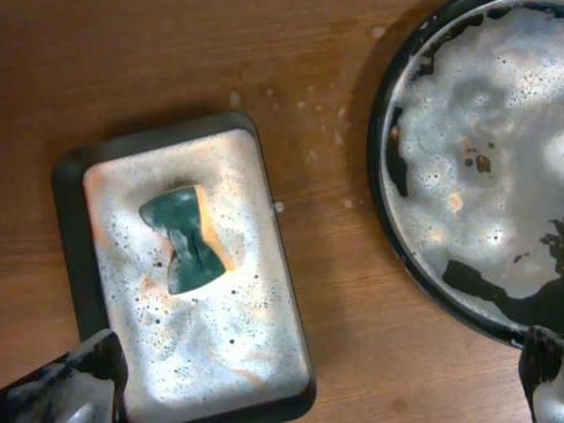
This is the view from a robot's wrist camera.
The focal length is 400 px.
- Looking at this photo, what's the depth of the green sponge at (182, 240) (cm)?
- Roughly 35.9 cm from the viewpoint.
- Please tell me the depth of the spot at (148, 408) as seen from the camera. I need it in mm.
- Around 381 mm.
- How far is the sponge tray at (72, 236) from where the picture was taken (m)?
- The camera is 0.389 m from the sponge tray at (72, 236).
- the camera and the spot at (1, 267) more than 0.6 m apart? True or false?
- false
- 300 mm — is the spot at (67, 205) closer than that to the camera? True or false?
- false
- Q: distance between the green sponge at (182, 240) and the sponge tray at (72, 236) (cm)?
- Somewhere around 11.0 cm.
